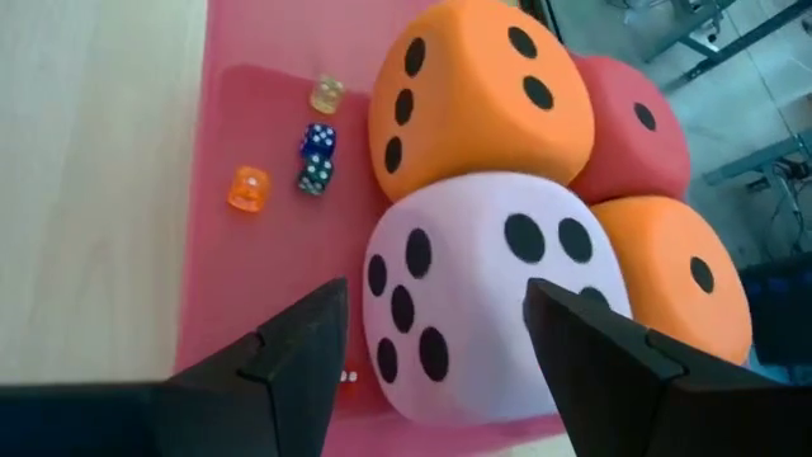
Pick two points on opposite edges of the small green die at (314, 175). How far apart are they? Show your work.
Actual size ~ 1.8 cm
Endpoints: (308, 192), (323, 156)
Size in the image = sqrt((323 - 308)**2 + (192 - 156)**2) = 39 px
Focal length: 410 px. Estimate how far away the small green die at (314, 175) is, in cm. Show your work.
Distance from the camera = focal length * actual size / size in the image = 410 * 1.8 / 39 = 18.9 cm
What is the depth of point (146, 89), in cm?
17.6
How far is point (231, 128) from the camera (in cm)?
18.8
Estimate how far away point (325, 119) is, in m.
0.215
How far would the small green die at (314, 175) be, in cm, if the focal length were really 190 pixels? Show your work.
Distance from the camera = focal length * actual size / size in the image = 190 * 1.8 / 39 = 8.8 cm
